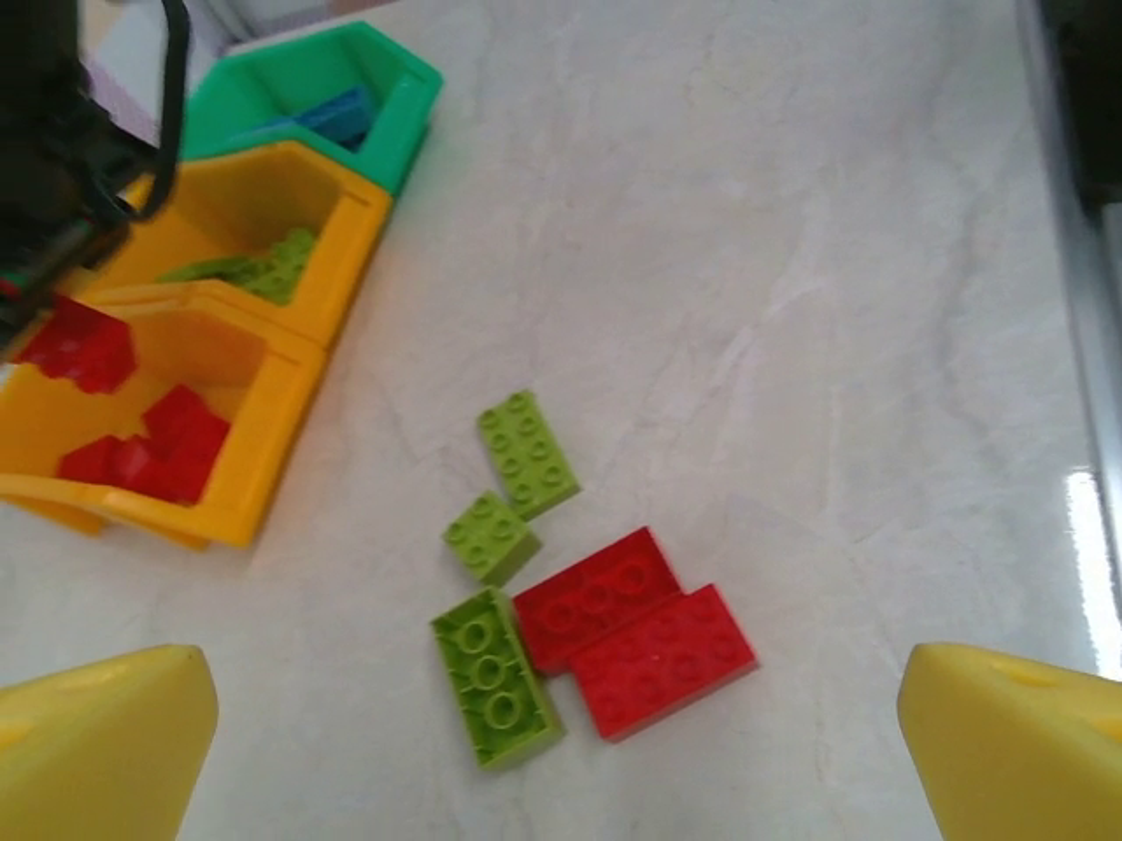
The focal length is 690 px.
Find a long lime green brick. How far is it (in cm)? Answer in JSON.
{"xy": [497, 678], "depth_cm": 27.4}
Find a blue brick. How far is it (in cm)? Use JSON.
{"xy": [337, 120], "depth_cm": 48.3}
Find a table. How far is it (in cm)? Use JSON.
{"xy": [842, 263], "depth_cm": 33.4}
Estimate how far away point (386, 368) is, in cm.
40.6
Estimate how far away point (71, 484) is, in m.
0.326
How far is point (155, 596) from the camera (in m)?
0.379
